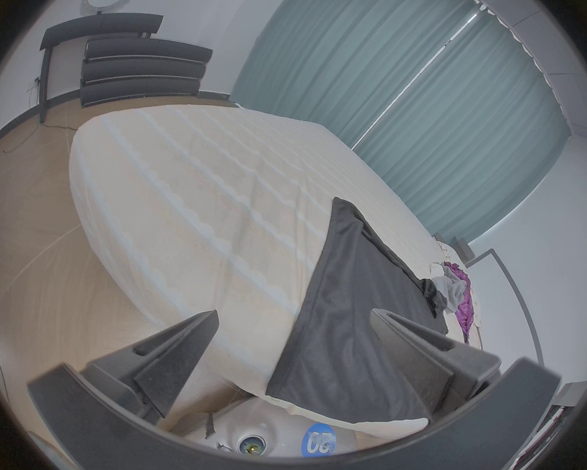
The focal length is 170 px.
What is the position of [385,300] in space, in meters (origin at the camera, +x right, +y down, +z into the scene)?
(0.186, 0.134, 0.299)

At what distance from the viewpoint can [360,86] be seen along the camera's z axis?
114.2 cm

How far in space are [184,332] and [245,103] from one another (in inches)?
93.30

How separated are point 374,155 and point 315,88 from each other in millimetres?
902

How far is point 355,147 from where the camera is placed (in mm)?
1465

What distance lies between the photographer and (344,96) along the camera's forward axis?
125.2 centimetres

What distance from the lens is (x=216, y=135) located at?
31.5 centimetres

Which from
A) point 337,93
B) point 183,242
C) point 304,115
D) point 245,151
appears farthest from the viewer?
point 304,115

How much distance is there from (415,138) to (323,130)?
35.25 inches

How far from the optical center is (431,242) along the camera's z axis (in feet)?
3.445

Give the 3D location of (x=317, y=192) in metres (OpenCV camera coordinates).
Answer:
(0.059, -0.104, 0.401)

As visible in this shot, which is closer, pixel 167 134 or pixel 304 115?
pixel 167 134

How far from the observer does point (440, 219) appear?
56.42 inches

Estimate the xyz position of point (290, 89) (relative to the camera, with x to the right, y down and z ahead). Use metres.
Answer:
(-0.033, -1.535, 1.400)

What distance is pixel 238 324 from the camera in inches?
6.11

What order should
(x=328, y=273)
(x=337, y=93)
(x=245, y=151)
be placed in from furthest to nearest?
(x=337, y=93)
(x=245, y=151)
(x=328, y=273)

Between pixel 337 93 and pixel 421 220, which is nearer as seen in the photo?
pixel 337 93

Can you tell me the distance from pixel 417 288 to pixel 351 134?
1528mm

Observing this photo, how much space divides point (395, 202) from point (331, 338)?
1076 millimetres

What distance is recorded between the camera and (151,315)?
120 mm

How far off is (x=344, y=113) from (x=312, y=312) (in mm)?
1770

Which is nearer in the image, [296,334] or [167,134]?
[296,334]

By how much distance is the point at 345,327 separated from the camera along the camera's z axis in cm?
20.8
